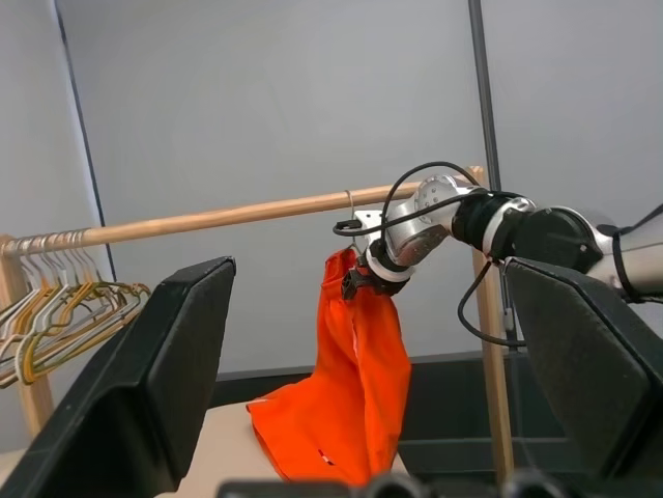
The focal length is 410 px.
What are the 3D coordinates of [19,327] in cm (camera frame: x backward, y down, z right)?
(-55.7, 10.7, -43.0)

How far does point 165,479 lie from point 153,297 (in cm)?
3.3

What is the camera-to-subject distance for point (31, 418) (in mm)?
610

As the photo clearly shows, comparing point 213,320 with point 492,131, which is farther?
point 492,131

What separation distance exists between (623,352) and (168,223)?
65.2cm

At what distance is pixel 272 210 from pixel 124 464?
0.61 meters

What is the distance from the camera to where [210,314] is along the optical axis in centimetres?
8.6

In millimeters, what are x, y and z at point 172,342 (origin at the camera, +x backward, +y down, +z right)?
(-68, 16, -26)

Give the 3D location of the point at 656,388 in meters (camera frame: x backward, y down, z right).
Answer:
(-0.060, 0.021, 0.049)

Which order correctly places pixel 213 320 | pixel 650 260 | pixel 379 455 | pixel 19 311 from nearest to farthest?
pixel 213 320, pixel 650 260, pixel 379 455, pixel 19 311

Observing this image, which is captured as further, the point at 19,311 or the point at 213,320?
the point at 19,311

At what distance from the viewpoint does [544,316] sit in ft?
0.29

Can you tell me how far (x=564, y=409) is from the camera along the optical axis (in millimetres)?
81

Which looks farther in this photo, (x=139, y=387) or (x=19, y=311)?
(x=19, y=311)

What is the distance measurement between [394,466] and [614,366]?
1.402ft

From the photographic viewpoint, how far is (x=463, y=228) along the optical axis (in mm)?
403

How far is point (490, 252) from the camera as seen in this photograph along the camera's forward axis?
373 millimetres

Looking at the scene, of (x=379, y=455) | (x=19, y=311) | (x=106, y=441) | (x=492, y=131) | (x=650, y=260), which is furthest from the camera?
(x=492, y=131)

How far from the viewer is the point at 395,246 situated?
1.528 feet

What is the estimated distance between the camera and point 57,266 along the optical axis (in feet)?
2.02

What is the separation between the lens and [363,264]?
508 millimetres

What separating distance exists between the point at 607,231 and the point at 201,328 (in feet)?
1.08
